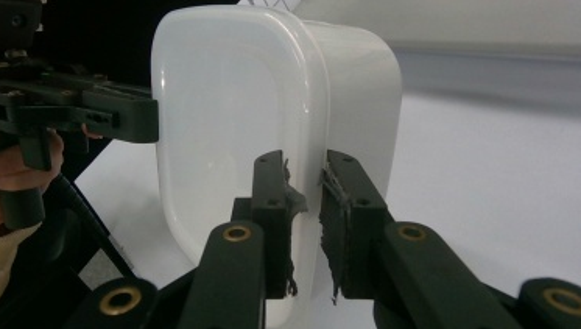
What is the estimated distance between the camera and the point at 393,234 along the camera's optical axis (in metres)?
0.069

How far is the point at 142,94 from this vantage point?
0.190m

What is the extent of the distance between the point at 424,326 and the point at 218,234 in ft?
0.130

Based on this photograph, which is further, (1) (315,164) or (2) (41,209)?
(2) (41,209)

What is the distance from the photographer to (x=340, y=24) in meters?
0.359

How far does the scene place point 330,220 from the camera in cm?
8.9

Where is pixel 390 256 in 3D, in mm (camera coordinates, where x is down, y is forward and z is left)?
(17, 65, -19)

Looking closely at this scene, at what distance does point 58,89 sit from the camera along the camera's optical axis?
178 mm

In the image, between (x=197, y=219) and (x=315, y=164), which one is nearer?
(x=315, y=164)

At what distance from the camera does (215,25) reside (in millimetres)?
131

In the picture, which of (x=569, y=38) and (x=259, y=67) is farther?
(x=569, y=38)

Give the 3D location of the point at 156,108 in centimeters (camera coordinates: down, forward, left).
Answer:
(-3.0, 17.9, 7.2)

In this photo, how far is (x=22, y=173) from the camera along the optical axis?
8.16 inches

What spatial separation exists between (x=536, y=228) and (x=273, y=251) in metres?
0.177

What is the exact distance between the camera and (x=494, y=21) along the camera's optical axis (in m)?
0.268

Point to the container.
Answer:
(273, 106)

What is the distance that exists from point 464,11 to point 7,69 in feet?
1.098

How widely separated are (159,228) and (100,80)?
0.170 m
